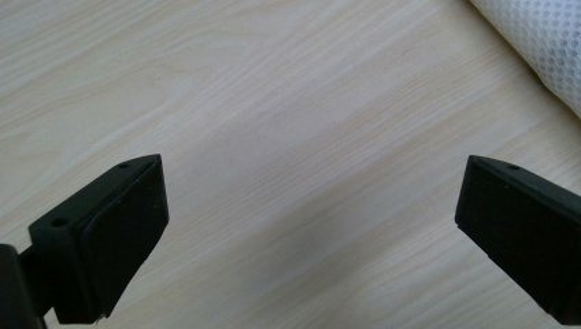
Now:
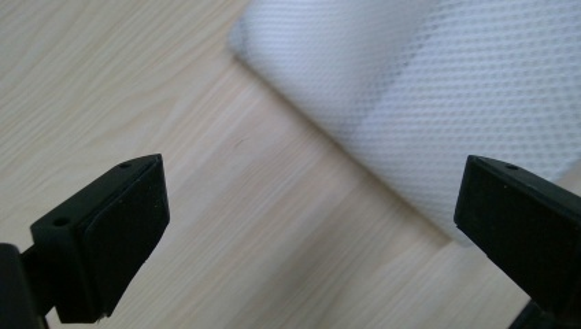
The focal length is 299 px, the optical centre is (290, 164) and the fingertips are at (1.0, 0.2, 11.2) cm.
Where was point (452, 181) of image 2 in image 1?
out of view
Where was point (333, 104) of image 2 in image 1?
[543, 24]
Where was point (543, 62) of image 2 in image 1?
out of view
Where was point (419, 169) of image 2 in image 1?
out of view
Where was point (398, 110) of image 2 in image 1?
out of view
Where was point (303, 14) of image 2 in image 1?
out of view
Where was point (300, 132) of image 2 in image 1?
[488, 49]
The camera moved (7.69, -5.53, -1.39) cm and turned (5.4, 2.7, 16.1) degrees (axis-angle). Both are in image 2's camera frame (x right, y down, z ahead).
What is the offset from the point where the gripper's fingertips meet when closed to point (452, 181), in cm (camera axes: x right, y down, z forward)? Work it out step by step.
In image 1: out of view, so can't triangulate
Estimated depth ≈ 16.5 cm
Right of the camera = (x - centre x) * depth / focal length = (452 - 290) * 16.5 / 299 = 8.9 cm
Down from the camera = (y - centre y) * depth / focal length = (181 - 164) * 16.5 / 299 = 0.9 cm
From the fingertips = (right, down, depth) - fingertips = (8.9, 0.9, 16.5) - (1.0, 0.2, 11.2) = (7.9, 0.7, 5.3) cm
Is that point where the fingertips would close? no
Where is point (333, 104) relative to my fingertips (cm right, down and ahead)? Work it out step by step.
In image 1: (543, 24)
Lens distortion: small
Without the rotation = (543, 24) rotated by (-5.4, -2.7, -16.1) degrees = (469, 4)
Shift in x = 469 - 333 = 136 px
Pixels from centre = 469 - 290 = 179 px
Depth = (focal length * move right - pixels from centre * move ahead) / shift = (299 * 7.69 - 179 * (-1.39)) / 136 = (2299.31 - (-248.81)) / 136 = 2548.12 / 136 = 18.7 cm
Right of the camera = (x - centre x) * depth / focal length = (333 - 290) * 18.7 / 299 = 2.7 cm
Down from the camera = (y - centre y) * depth / focal length = (104 - 164) * 18.7 / 299 = -3.8 cm
From the fingertips = (right, down, depth) - fingertips = (2.7, -3.8, 18.7) - (1.0, 0.2, 11.2) = (1.7, -4.0, 7.5) cm
Is that point where the fingertips would close? no
